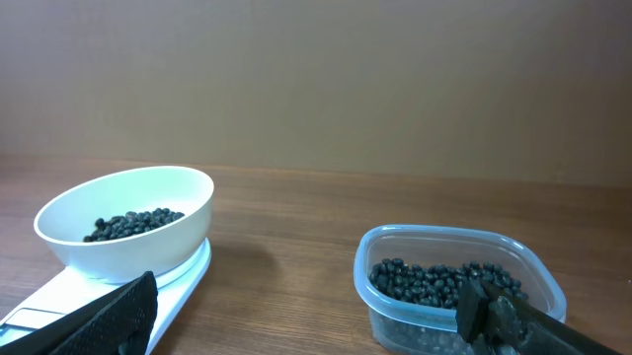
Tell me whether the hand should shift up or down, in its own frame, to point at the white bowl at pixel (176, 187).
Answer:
Down
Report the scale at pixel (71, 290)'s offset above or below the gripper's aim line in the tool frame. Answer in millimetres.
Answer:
169 millimeters down
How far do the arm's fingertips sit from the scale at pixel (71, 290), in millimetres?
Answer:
345 millimeters
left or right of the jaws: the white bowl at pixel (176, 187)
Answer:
Left
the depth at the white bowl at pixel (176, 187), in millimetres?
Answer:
411 millimeters
